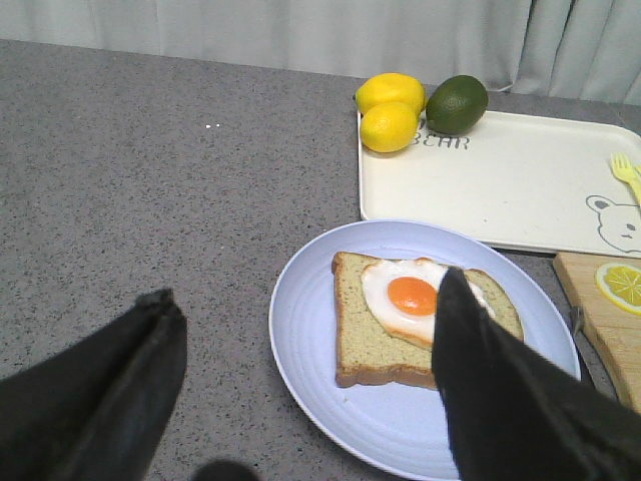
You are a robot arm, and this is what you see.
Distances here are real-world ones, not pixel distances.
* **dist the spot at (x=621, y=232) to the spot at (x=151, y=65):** 62 cm
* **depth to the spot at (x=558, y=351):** 37 cm
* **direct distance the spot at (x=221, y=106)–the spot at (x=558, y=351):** 47 cm
